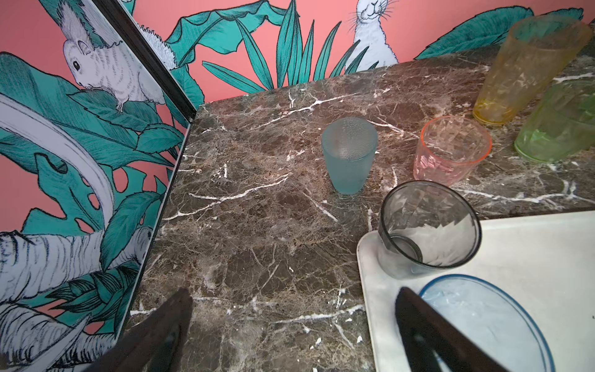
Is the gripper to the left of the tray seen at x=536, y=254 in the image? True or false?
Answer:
True
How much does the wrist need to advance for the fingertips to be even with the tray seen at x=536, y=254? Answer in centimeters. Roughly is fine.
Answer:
14 centimeters
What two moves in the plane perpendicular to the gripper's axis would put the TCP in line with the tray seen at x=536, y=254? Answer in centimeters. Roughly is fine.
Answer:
Right by 33 centimeters, down by 12 centimeters
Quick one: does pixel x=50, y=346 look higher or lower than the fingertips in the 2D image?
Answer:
Lower
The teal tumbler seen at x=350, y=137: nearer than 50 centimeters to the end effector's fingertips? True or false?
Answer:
True
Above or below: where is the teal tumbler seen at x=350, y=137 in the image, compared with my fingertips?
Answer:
Above
